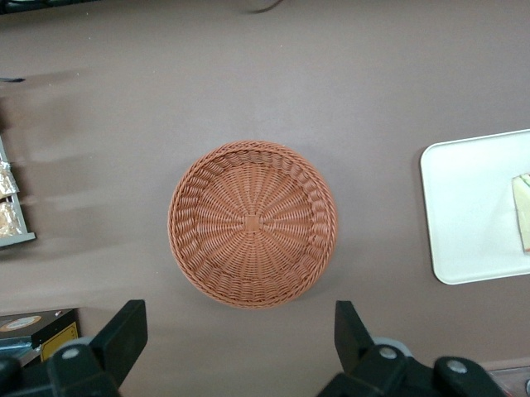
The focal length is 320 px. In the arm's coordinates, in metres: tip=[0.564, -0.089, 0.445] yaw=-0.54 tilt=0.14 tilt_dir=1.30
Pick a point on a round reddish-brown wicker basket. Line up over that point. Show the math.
Round reddish-brown wicker basket: at (252, 221)
Going straight down, the gripper lands at: (268, 224)
Gap right in the image ≈ -0.030 m
Gap up in the image ≈ 0.007 m
Image right, in the arm's axes = (cos(yaw), sin(yaw)) = (cos(-0.54), sin(-0.54)) = (0.858, -0.514)
Image up, in the arm's axes = (-sin(yaw), cos(yaw)) = (0.514, 0.858)
Move = gap right · image right + gap up · image up = -0.030 · (0.858, -0.514) + 0.007 · (0.514, 0.858) = (-0.022, 0.021) m
Goal = tip + move = (0.564, -0.089) + (-0.022, 0.021) = (0.542, -0.068) m
Distance to move = √((-0.022)² + 0.021²) = 0.030 m
Already lined up (within 0.02 m)? 0.030 ≥ 0.02, so no
